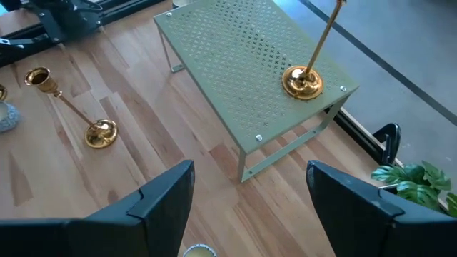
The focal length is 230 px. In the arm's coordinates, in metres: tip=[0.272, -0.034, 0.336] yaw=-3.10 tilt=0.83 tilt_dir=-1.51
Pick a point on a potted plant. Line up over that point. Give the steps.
Potted plant: pixel (419, 181)
Spot straight below the gripper: (241, 225)
Offset right in the image: about 0.273 m
Offset up in the image: about 0.056 m
Image right, in the arm's axes = (cos(yaw), sin(yaw)) = (cos(-3.10), sin(-3.10)) = (-0.999, -0.042)
Image up, in the arm's axes = (-sin(yaw), cos(yaw)) = (0.042, -0.999)
Move = offset right * image right + offset up * image up = 0.273 * (-0.999, -0.042) + 0.056 * (0.042, -0.999) = (-0.270, -0.067) m
New position = tip + move = (0.272, -0.034) + (-0.270, -0.067) = (0.002, -0.101) m
Length of the move = sqrt((-0.270)^2 + (-0.067)^2) = 0.278 m
Lined up before the move (within 0.02 m)? 0.278 >= 0.02, so no
